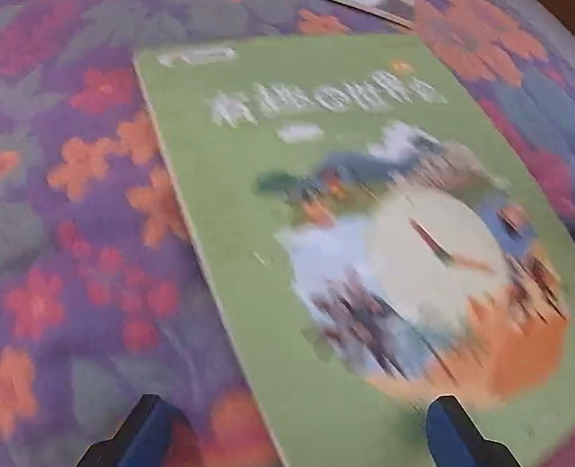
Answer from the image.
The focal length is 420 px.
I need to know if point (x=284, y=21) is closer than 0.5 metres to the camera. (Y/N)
Y
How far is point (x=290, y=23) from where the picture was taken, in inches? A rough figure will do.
9 inches
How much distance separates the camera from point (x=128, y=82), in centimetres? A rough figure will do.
18 centimetres
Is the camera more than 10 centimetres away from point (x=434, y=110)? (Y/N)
Y
